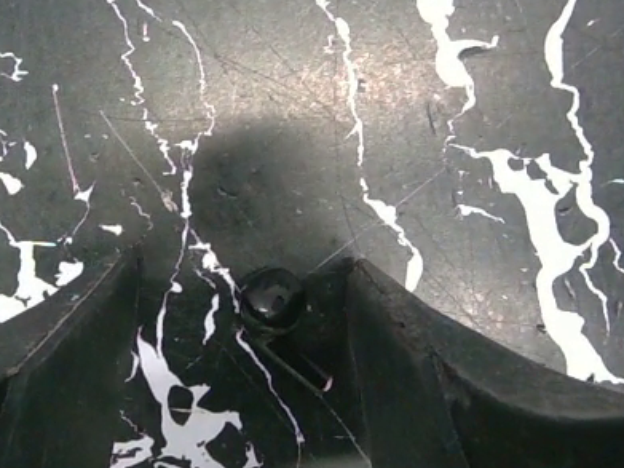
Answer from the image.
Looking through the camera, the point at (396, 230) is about 15.5cm away.
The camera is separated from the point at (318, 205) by 15.2cm.
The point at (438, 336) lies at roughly 9.7cm from the camera.
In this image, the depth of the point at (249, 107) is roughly 14.7cm.
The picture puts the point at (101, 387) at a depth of 11.0cm.
